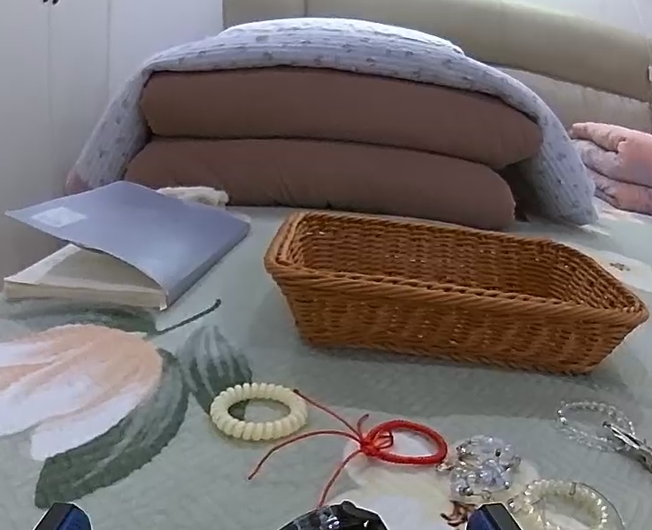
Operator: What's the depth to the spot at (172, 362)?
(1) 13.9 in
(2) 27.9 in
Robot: 1
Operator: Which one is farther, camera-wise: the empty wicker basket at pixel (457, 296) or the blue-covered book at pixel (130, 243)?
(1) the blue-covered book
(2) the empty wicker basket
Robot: 1
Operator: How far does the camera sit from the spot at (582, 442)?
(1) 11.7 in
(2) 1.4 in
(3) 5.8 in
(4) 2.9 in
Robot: 1
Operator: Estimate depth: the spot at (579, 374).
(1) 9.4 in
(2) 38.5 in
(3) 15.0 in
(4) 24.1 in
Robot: 3
